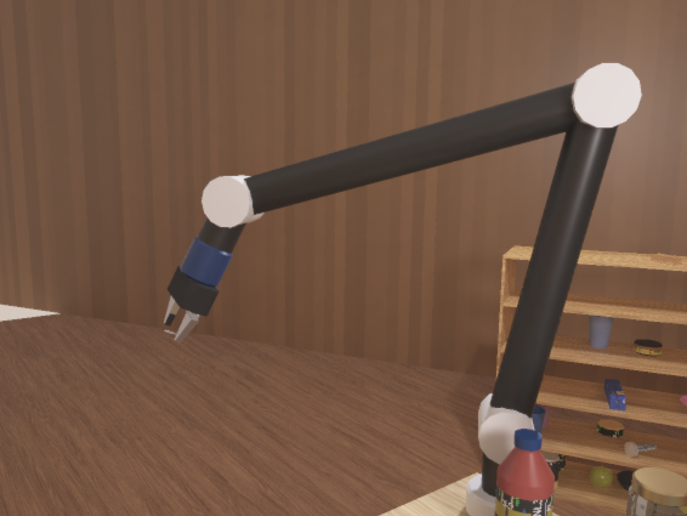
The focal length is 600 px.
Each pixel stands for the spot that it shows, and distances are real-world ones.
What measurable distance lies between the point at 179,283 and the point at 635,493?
61.8 cm

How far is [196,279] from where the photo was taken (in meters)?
0.826

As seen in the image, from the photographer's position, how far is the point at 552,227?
70.8 centimetres

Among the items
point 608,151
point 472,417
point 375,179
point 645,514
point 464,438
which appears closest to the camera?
point 645,514

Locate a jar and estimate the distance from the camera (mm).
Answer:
(659, 514), 624 mm

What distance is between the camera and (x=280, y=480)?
2097mm

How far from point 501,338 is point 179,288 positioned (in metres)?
1.428

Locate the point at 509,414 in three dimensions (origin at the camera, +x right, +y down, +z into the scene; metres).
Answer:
(0.202, 0.191, 0.736)

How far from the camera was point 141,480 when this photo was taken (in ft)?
6.832

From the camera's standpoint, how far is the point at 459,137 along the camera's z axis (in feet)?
2.370

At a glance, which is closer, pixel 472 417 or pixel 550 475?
pixel 550 475

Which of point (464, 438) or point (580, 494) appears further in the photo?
point (464, 438)

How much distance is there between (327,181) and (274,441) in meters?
1.828

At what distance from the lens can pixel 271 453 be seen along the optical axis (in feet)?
7.512

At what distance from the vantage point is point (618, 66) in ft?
2.148

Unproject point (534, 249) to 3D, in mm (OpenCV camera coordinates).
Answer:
(231, -10, 732)

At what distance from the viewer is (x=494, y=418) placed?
74.0 centimetres

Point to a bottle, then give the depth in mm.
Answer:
[523, 499], 659 mm

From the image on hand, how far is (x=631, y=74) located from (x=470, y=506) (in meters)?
0.554
